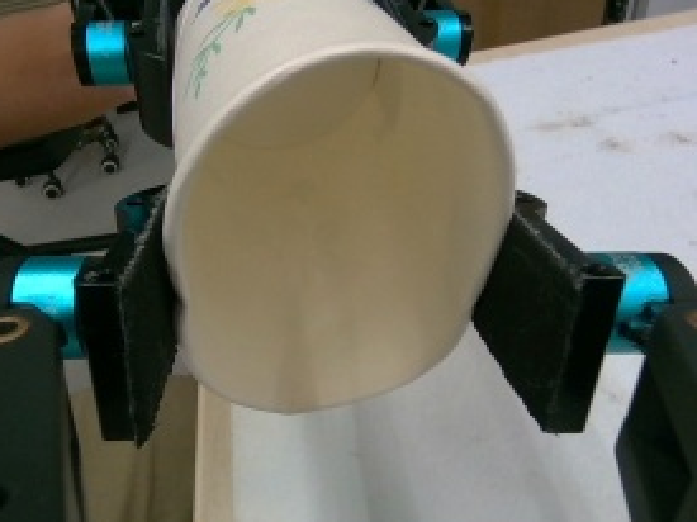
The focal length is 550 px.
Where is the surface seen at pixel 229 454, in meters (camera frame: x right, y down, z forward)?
(-0.046, 0.074, 0.207)

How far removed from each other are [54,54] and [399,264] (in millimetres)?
287

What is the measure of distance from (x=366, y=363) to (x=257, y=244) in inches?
1.33

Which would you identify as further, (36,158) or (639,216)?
(36,158)

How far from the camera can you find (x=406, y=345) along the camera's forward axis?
11.0 cm

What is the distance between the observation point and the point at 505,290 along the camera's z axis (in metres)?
0.099

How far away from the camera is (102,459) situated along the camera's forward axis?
1.039ft

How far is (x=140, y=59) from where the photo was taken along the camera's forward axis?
0.383 feet

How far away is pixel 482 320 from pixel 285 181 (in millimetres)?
59

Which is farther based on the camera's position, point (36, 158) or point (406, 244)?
point (36, 158)

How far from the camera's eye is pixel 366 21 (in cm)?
7.9

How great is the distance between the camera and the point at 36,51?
301 mm

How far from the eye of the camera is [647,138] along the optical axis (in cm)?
36.8

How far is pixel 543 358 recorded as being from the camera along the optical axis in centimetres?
9.0

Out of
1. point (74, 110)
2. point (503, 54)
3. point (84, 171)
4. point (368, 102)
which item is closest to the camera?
point (368, 102)

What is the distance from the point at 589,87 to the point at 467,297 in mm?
395

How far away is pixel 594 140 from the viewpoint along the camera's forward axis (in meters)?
0.371

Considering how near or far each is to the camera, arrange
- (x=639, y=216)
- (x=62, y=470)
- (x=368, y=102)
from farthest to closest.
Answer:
(x=639, y=216) > (x=368, y=102) > (x=62, y=470)

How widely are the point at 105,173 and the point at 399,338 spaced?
6.761 ft

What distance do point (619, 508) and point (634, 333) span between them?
0.408 ft

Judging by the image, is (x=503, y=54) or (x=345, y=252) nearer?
(x=345, y=252)

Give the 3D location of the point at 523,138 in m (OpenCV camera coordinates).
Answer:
(0.115, -0.082, 0.384)

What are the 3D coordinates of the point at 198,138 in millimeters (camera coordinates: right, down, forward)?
(-20, -16, 70)
